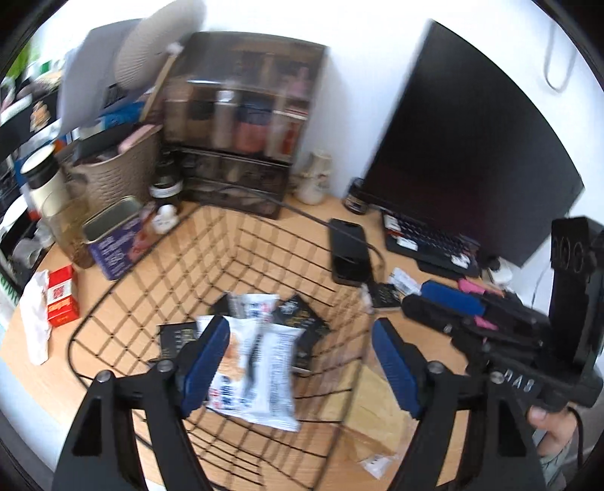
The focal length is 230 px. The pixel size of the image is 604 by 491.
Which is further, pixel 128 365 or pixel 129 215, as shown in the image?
pixel 129 215

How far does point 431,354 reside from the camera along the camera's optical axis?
12.36 inches

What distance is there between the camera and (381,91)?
0.349m

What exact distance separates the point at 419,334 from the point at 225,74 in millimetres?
513

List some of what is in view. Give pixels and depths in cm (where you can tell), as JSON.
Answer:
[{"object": "yellow packet", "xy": [377, 419], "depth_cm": 23.3}, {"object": "drawer organiser", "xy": [241, 151], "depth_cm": 33.7}, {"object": "black wire basket", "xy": [113, 287]}]

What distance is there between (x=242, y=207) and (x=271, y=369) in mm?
303

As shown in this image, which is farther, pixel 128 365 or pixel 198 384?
pixel 128 365

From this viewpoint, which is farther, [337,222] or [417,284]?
[337,222]

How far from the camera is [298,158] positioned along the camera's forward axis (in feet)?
1.552

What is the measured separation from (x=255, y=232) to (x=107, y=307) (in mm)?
275

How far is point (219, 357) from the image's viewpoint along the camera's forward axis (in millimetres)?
97

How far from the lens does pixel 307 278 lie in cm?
33.6

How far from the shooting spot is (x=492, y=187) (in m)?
0.298

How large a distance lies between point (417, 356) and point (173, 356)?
23.8 cm

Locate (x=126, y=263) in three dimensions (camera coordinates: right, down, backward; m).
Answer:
(-0.250, 0.009, -0.270)

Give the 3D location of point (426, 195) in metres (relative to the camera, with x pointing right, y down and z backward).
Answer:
(0.217, -0.105, -0.341)

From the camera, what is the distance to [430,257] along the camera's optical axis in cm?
45.3

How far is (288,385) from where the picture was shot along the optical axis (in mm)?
198
